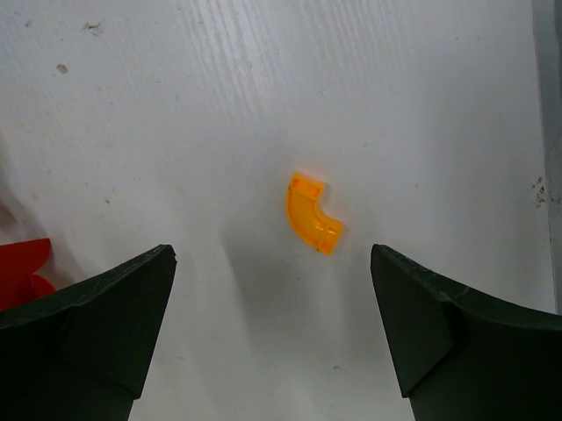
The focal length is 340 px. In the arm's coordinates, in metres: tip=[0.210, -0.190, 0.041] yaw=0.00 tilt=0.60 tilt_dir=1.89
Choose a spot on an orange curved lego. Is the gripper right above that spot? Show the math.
Orange curved lego: at (312, 213)
Where the gripper would land: (285, 228)
Error right in the image ~ 0.015 m
Error up in the image ~ 0.010 m
Image right, in the arm's axes = (cos(yaw), sin(yaw)) = (cos(0.00), sin(0.00)) = (1.000, 0.000)
Image up, in the arm's axes = (-sin(yaw), cos(yaw)) = (0.000, 1.000)
Move = error right * image right + error up * image up = 0.015 * (1.000, 0.000) + 0.010 * (0.000, 1.000) = (0.015, 0.010) m
Target = tip + move = (0.210, -0.190) + (0.015, 0.010) = (0.225, -0.180) m
Length of the move = sqrt(0.015**2 + 0.010**2) = 0.018 m
Lined up (within 0.02 m)? 0.018 < 0.02, so yes
